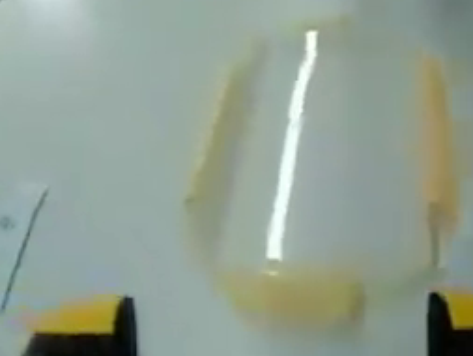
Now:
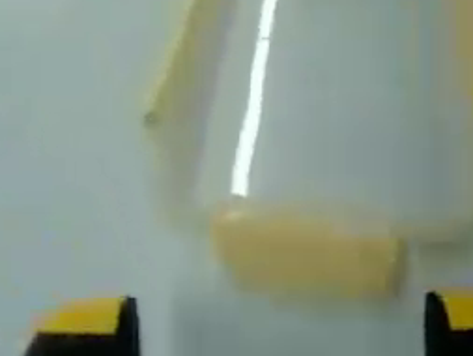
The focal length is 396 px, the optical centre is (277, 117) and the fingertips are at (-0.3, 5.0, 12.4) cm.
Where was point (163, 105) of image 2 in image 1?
[199, 192]
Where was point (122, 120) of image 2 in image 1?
[165, 201]
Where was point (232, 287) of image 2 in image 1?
[250, 329]
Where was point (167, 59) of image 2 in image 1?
[201, 157]
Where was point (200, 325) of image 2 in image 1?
out of view
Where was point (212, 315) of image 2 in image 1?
[236, 352]
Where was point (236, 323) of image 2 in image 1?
out of view
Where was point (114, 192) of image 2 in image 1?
[161, 258]
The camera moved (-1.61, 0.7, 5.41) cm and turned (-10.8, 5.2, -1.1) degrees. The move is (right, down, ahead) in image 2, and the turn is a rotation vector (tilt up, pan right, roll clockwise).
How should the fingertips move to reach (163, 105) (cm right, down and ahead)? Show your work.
Same point in image 1: (199, 192)
Lens distortion: too large to triangulate
Estimated depth: about 18.5 cm
Right of the camera: about -5.5 cm
Down from the camera: about -0.6 cm
Offset = (right, down, depth) - fingertips = (-5.5, -0.6, 18.5) - (-0.3, 5.0, 12.4) = (-5.2, -5.6, 6.1) cm
Between the fingers? no
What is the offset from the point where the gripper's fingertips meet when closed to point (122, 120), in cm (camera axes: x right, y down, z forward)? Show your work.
Same point in image 1: (165, 201)
Lens distortion: small
Corrected for the turn = (165, 201) rotated by (10.8, -5.2, 1.1) degrees = (127, 124)
Parallax in x = 127 - 122 = 5 px, too small to triangulate
Estimated depth: about 18.5 cm
Right of the camera: about -7.6 cm
Down from the camera: about 0.2 cm
Offset = (right, down, depth) - fingertips = (-7.6, 0.2, 18.5) - (-0.3, 5.0, 12.4) = (-7.3, -4.8, 6.1) cm
Between the fingers? no
